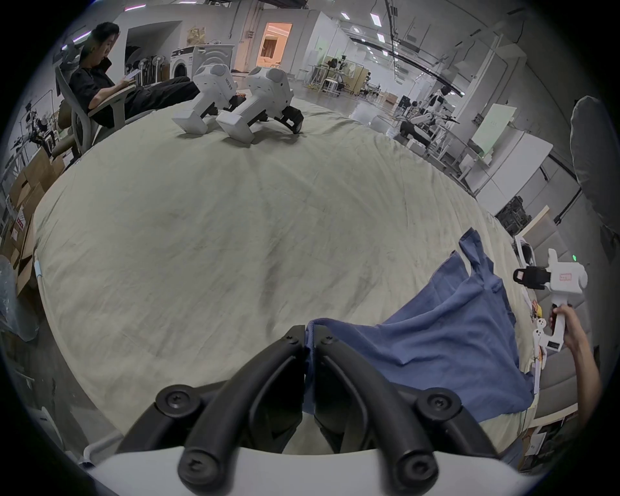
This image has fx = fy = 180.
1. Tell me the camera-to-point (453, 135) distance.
262.5 centimeters
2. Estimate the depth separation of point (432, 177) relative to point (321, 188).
27.1 centimeters
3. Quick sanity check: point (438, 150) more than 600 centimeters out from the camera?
nope
